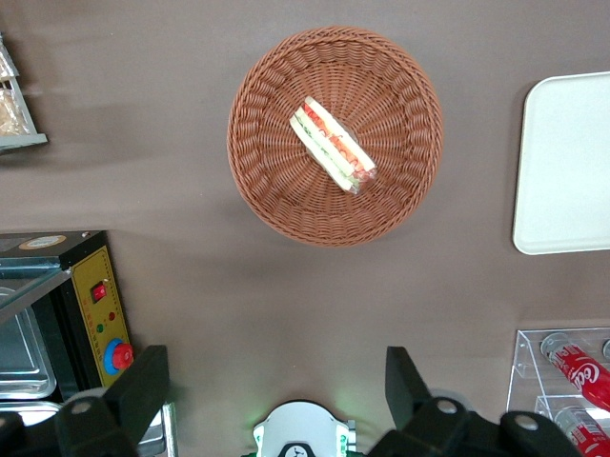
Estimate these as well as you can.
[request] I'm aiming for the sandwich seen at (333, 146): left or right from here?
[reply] I'd say right.
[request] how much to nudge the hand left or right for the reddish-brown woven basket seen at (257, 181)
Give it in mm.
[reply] I'd say 59 mm left.
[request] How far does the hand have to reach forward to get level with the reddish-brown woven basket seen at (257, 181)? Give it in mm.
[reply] Roughly 400 mm ahead of the tips.
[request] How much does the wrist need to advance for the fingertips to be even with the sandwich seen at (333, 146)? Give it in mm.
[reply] Around 325 mm forward.
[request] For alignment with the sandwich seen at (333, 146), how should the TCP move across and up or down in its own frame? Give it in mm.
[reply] It's 46 mm right and 110 mm up.
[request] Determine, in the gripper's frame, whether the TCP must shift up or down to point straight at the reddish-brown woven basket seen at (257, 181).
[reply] Go up.
